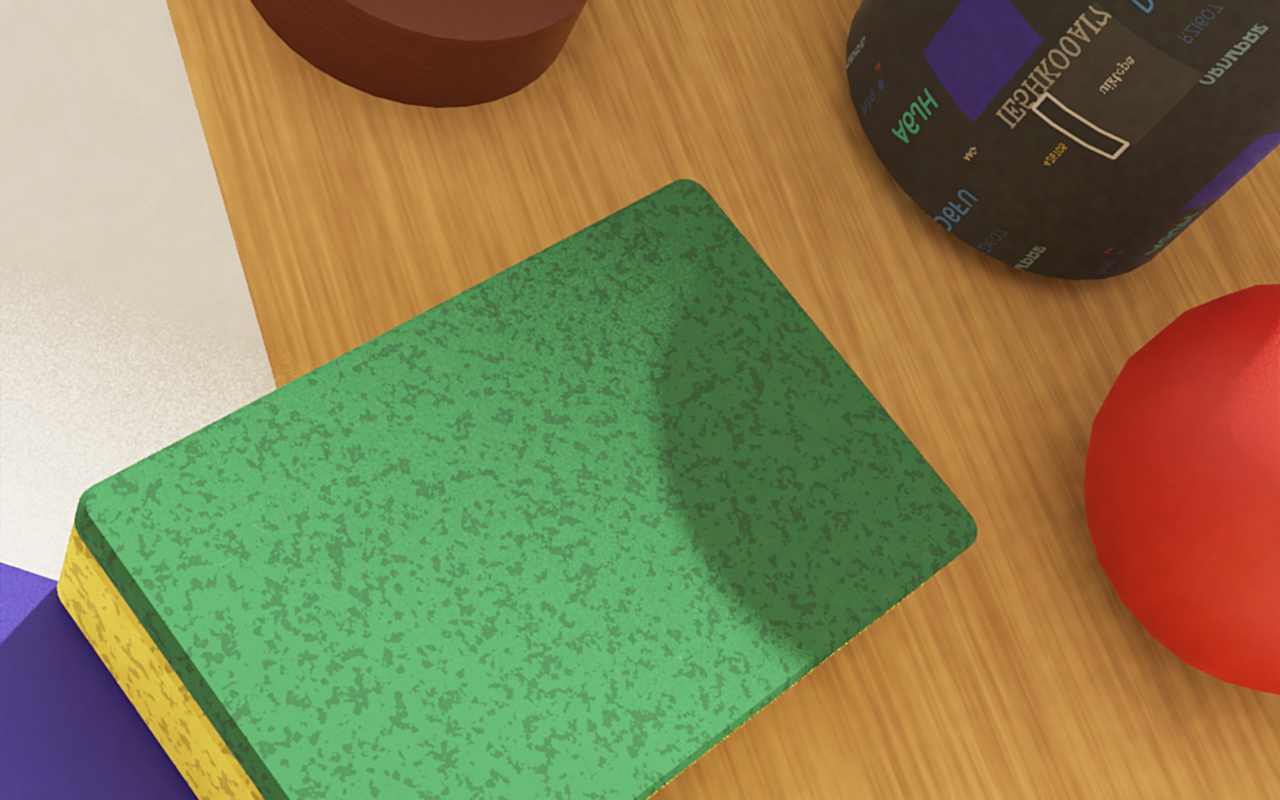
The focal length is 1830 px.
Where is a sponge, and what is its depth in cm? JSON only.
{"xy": [515, 535], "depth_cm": 25.2}
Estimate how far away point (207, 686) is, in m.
0.227
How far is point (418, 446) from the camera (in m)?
0.253
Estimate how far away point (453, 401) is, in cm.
25.8
